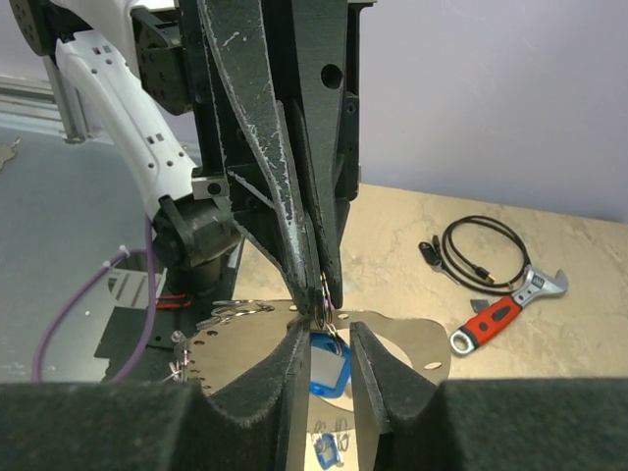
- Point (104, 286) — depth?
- Roughly 53.3 centimeters
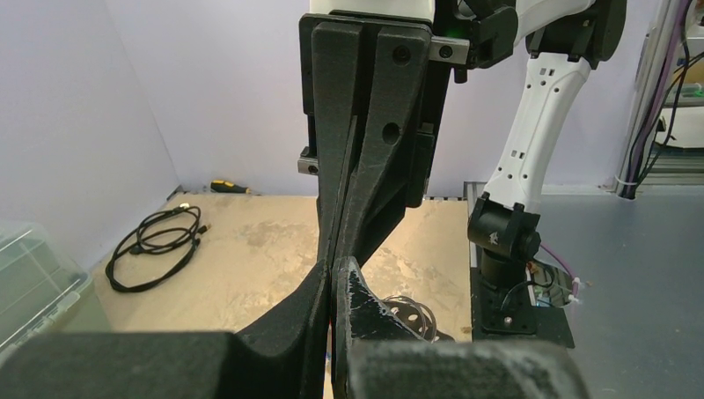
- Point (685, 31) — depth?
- Roughly 57.6 centimeters
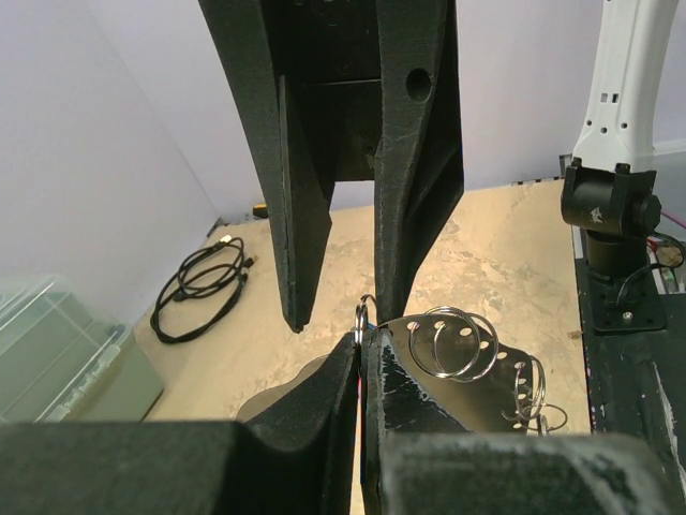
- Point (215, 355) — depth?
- Roughly 68.1 centimeters
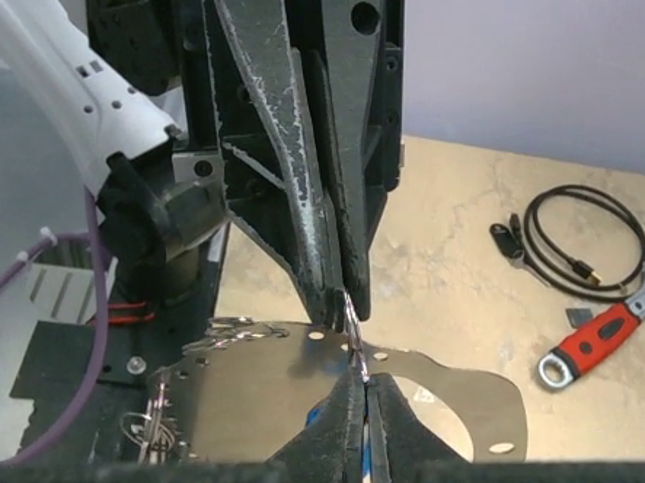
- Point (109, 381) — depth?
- Roughly 48.2 centimeters
